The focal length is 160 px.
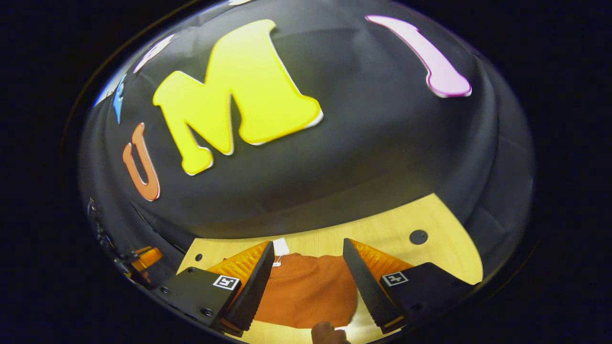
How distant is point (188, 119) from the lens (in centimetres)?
23.9

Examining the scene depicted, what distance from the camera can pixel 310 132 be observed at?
0.264 metres

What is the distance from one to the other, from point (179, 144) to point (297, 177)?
0.310m

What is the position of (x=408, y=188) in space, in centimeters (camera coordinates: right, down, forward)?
(28.8, 4.3, 37.0)

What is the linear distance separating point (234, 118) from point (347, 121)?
0.209 m

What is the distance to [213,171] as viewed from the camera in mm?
309

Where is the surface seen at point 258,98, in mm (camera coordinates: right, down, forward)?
(-87, -155, 231)

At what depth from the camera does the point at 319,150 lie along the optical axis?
28.2cm

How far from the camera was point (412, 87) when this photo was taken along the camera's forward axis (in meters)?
0.203

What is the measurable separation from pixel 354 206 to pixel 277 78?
0.392 metres

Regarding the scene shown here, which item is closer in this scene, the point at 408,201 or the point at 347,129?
the point at 347,129

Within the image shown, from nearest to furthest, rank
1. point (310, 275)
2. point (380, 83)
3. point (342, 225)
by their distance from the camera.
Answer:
point (380, 83) < point (310, 275) < point (342, 225)

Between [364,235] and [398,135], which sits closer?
[398,135]

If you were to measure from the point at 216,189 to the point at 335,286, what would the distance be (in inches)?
15.51

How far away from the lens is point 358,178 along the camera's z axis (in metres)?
0.332

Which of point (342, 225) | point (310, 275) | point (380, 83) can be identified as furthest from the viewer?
point (342, 225)

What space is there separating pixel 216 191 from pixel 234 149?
148mm

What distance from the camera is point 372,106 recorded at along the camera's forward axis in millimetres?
234

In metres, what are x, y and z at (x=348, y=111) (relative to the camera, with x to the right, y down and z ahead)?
(0.072, -0.128, 0.242)

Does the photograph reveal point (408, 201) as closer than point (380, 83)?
No

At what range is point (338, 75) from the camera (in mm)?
208

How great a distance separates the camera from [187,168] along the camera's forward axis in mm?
306

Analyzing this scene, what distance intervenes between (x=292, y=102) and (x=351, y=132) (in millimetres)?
121
